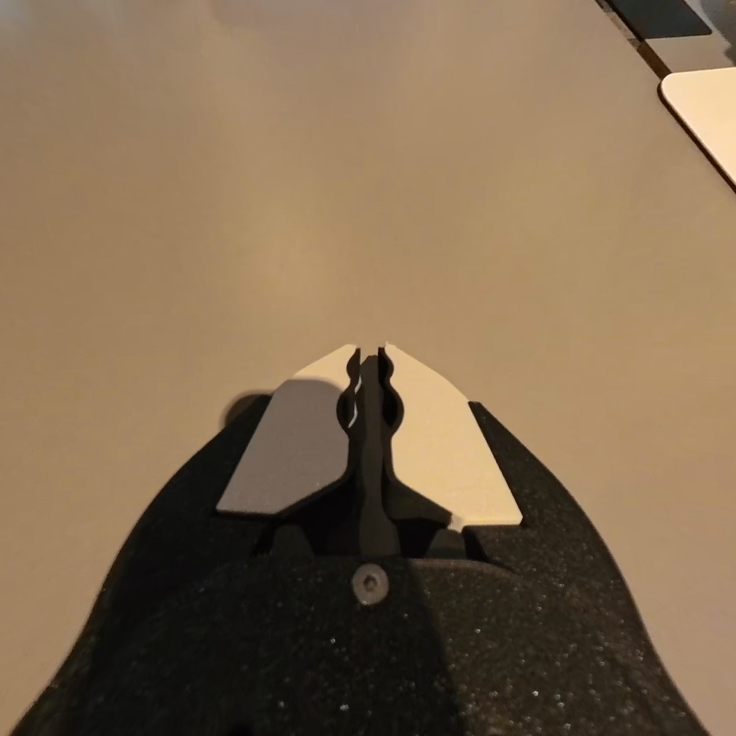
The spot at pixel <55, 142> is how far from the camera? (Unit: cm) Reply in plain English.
Looking through the camera, the spot at pixel <55, 142> is about 18.2 cm away.

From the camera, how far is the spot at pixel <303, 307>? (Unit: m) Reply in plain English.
The z-distance from the camera to the spot at pixel <303, 307> is 0.169 m.

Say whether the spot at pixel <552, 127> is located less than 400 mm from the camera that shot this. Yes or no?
Yes.

